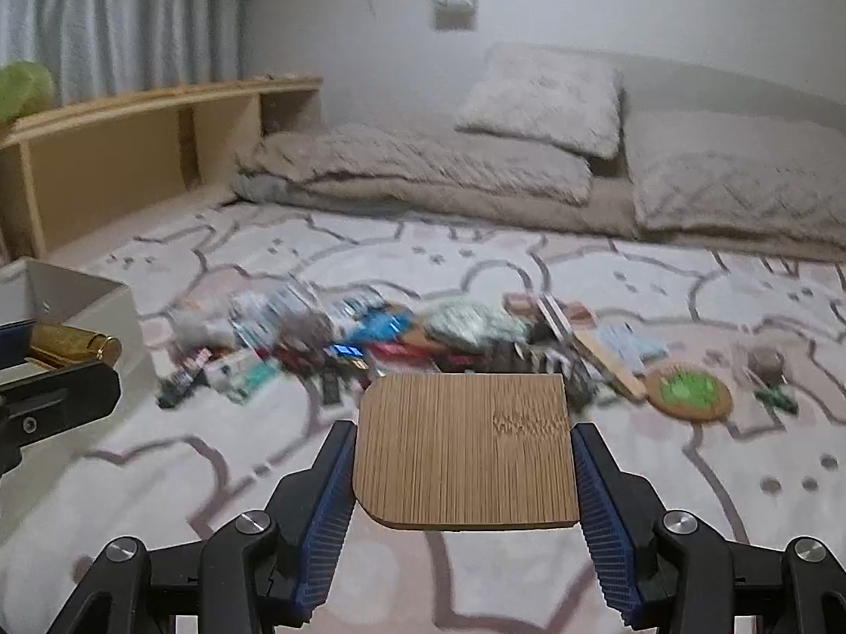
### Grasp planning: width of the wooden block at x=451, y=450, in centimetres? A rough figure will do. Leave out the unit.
5

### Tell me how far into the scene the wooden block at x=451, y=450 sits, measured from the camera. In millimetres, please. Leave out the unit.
110

